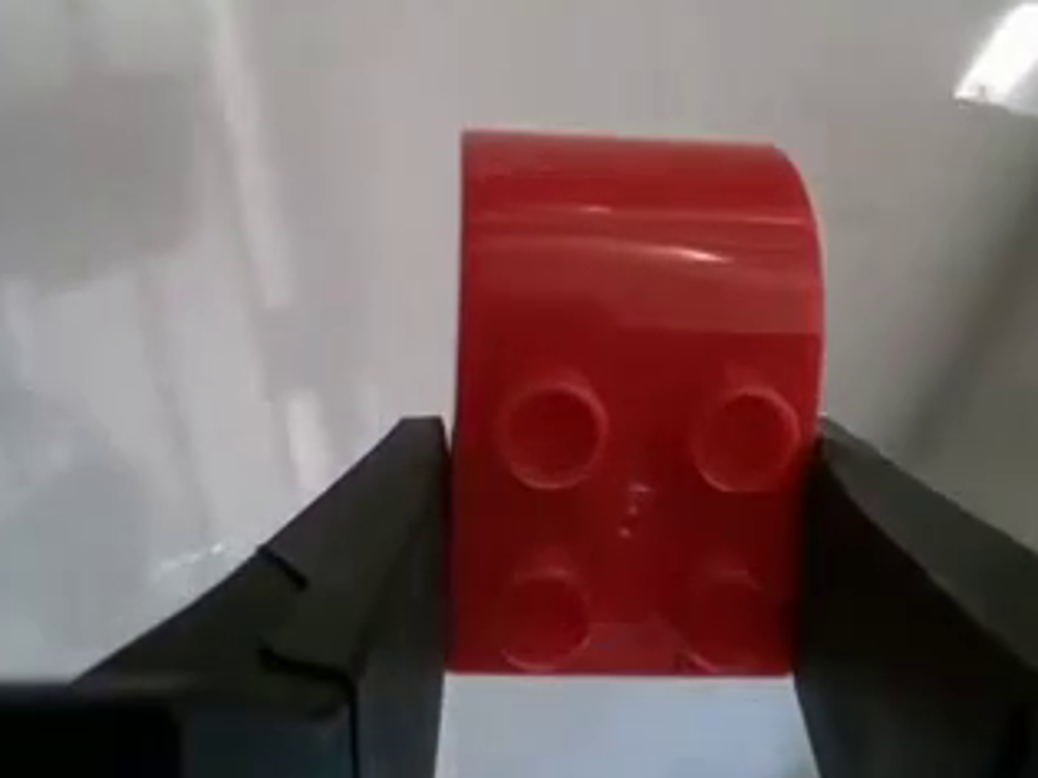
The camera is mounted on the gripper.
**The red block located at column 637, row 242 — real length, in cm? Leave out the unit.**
4.8

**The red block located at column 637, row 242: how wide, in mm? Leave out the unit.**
31

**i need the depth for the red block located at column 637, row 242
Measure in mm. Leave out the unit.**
91

